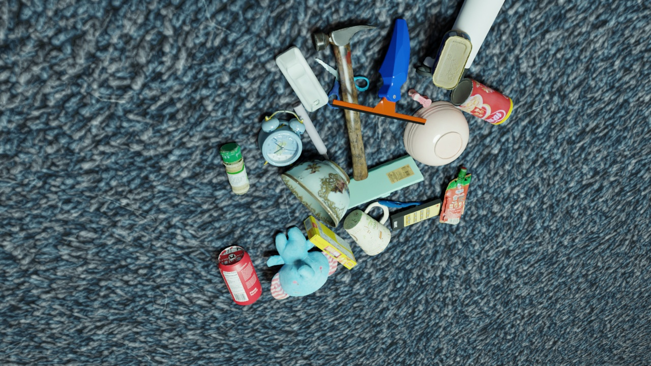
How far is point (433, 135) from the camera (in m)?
0.991
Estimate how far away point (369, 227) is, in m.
1.089
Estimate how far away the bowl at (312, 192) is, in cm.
98.5
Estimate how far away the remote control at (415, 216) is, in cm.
117.0
